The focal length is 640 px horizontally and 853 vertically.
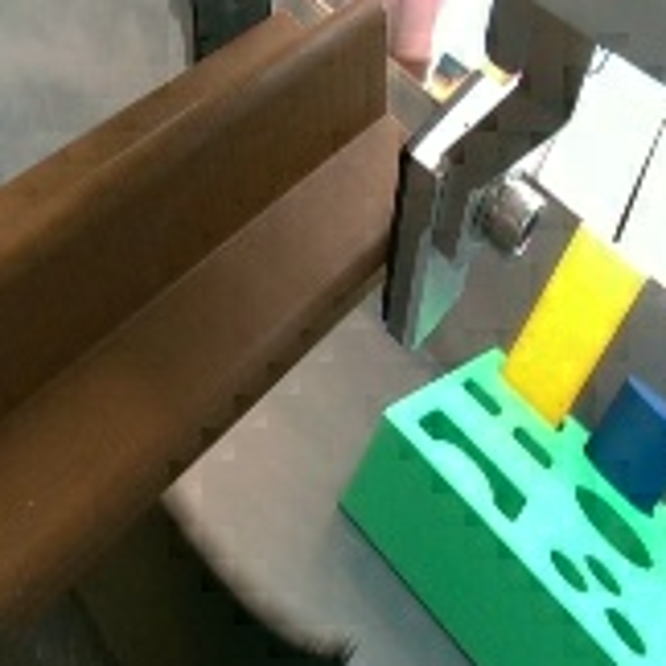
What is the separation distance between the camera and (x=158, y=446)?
0.350 feet

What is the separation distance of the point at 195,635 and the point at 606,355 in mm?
445

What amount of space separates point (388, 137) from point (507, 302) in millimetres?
447

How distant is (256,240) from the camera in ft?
0.431

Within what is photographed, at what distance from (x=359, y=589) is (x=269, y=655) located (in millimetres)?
146

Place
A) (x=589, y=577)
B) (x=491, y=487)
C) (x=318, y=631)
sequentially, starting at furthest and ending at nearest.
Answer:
(x=491, y=487), (x=589, y=577), (x=318, y=631)

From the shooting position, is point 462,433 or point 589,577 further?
point 462,433

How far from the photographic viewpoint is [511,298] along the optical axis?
22.59 inches

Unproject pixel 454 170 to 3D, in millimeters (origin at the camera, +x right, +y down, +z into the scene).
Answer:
(21, -21, 114)

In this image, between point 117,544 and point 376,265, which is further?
point 117,544

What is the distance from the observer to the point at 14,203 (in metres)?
0.104

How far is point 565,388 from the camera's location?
1.514 feet

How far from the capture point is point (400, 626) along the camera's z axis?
0.311 m

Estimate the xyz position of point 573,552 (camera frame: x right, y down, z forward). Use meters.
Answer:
(0.125, 0.086, 0.343)

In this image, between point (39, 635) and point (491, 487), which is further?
point (491, 487)

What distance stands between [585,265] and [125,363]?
1.304 feet

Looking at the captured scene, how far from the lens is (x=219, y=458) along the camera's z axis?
32.1cm

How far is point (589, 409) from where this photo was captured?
1.760 feet

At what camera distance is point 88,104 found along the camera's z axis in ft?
1.382

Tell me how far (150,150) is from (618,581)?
32.3 cm

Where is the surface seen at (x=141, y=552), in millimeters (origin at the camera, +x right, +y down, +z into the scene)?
(-60, 52, 197)

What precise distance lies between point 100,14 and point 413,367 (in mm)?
319

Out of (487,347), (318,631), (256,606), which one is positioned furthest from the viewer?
(487,347)
